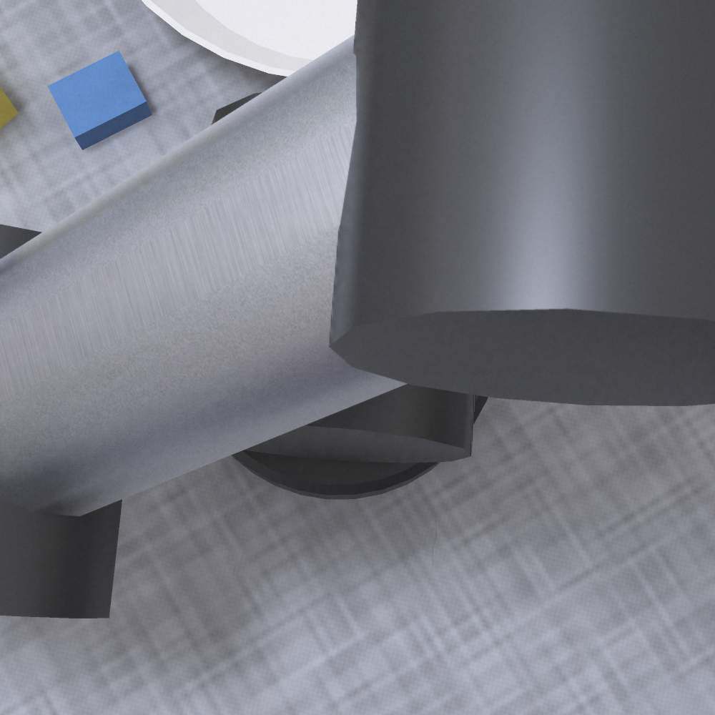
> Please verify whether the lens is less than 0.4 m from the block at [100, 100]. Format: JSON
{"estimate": false}
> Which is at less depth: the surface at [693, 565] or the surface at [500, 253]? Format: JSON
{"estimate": "surface at [500, 253]"}
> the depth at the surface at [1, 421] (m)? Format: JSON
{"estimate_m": 0.341}
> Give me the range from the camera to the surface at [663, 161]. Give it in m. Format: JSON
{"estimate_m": 0.217}
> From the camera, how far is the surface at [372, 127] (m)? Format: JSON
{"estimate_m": 0.246}
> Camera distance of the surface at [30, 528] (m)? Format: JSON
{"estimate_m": 0.366}
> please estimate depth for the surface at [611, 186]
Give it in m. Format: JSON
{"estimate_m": 0.216}
